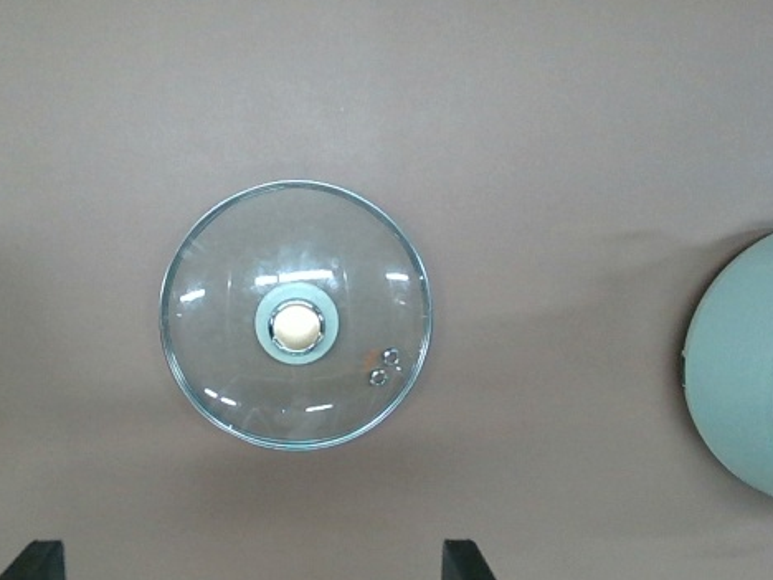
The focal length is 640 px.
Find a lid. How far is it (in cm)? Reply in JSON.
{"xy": [296, 326], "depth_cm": 50.7}
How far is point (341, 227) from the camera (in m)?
0.56
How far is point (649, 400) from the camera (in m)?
0.58
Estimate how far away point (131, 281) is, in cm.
56.7
